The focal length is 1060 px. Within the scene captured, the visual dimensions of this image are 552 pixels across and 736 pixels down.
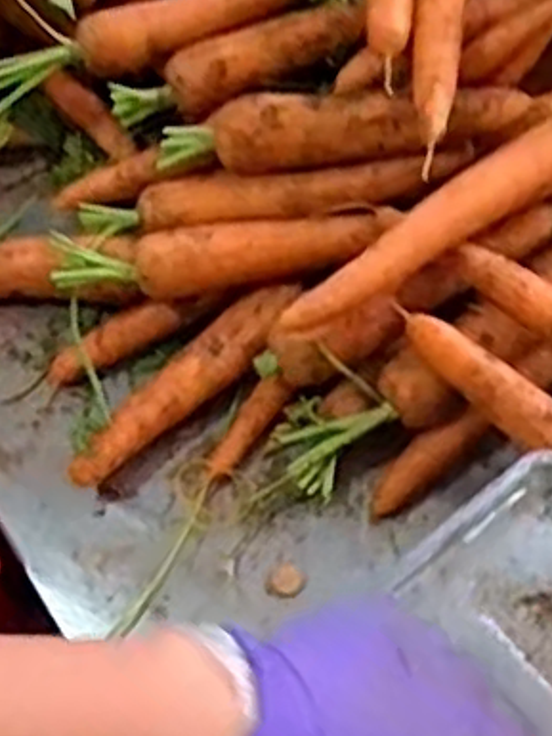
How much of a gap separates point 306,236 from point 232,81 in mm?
126

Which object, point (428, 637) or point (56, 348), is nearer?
point (428, 637)

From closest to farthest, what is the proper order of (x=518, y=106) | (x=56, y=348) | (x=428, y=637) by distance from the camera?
(x=428, y=637)
(x=518, y=106)
(x=56, y=348)

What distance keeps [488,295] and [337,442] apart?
0.413 feet

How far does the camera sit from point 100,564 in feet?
2.139

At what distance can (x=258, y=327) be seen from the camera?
67.9 cm

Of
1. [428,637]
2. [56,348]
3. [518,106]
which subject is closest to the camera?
[428,637]

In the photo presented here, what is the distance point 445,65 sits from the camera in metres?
0.633

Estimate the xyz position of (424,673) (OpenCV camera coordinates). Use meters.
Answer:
(0.055, 0.114, 0.383)

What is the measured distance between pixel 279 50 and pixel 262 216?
0.119m

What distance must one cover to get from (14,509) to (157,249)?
0.609 feet

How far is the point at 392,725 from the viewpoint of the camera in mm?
353

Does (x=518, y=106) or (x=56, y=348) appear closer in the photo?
(x=518, y=106)

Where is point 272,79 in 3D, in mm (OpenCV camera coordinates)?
(-1, -192, 741)

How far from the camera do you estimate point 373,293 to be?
0.618 m

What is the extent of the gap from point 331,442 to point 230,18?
1.012ft

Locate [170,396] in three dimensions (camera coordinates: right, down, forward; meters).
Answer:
(-0.064, 0.019, 0.663)

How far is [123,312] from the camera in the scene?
2.360 feet

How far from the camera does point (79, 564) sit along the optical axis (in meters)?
0.653

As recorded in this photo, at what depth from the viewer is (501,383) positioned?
60.0cm

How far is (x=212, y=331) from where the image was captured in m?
0.688

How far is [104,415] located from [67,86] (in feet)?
0.936
